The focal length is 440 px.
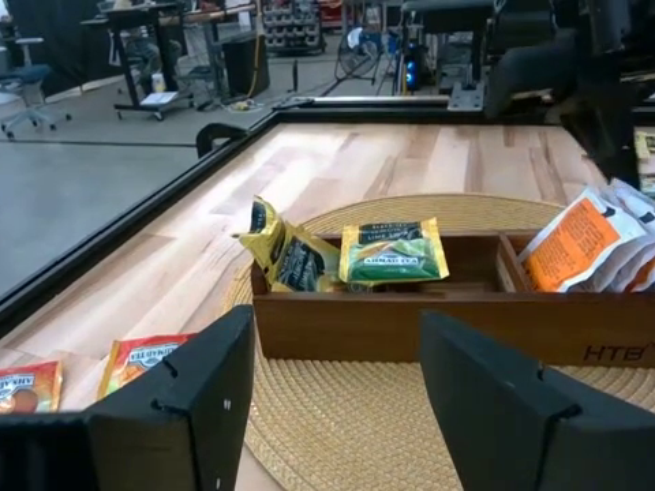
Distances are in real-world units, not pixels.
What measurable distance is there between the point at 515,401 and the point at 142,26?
449.4 centimetres

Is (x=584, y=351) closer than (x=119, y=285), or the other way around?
(x=584, y=351)

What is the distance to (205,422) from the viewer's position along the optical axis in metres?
0.06

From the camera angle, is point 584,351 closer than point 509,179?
Yes

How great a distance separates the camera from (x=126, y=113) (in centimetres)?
420.1

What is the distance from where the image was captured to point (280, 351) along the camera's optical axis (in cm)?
27.0

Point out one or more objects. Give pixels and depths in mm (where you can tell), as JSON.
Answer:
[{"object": "long narrow wooden box", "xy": [476, 321]}, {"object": "green-and-yellow sachet", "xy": [390, 255], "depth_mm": 276}, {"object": "orange tea sachets", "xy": [590, 246], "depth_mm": 249}]

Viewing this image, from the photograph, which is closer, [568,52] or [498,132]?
[568,52]

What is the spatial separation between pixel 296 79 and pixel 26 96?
261.9cm

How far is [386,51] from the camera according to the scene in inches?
171.08

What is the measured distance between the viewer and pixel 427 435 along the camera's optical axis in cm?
22.5

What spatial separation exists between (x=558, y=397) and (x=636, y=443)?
0.02 m

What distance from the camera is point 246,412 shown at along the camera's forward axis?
0.09m

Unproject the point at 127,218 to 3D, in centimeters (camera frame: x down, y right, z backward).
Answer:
(-2.7, -20.1, -43.1)

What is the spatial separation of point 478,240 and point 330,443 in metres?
0.17

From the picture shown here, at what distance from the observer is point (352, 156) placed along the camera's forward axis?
57.0 cm

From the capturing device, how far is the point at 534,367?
77 millimetres

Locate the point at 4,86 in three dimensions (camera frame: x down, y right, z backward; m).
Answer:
(-1.284, -2.606, -3.392)
